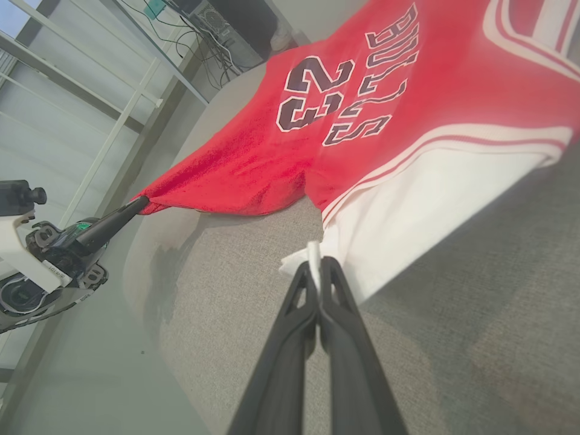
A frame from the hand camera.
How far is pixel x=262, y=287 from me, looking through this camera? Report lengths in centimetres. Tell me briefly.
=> Pixel x=262, y=287 appears at a camera distance of 26.3 cm.
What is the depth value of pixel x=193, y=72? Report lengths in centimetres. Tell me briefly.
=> Pixel x=193, y=72 is at a depth of 191.4 cm.
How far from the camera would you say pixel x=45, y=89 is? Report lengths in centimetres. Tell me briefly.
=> Pixel x=45, y=89 appears at a camera distance of 161.7 cm.
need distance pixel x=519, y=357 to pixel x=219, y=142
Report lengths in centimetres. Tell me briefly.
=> Pixel x=519, y=357 and pixel x=219, y=142 sit about 30.5 cm from each other.
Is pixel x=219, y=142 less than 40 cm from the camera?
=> yes
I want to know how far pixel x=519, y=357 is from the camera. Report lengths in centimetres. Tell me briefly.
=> The camera sees pixel x=519, y=357 at a depth of 11.7 cm.
